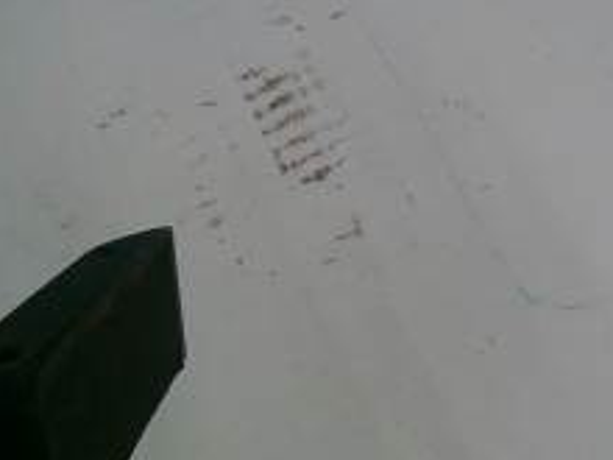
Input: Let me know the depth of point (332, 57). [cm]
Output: 32.5 cm
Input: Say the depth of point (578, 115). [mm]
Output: 313 mm
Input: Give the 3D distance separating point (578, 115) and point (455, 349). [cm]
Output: 14.6 cm
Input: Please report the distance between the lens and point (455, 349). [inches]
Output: 11.0 in
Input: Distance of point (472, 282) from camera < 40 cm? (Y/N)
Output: Y
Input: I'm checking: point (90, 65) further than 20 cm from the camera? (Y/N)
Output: Y
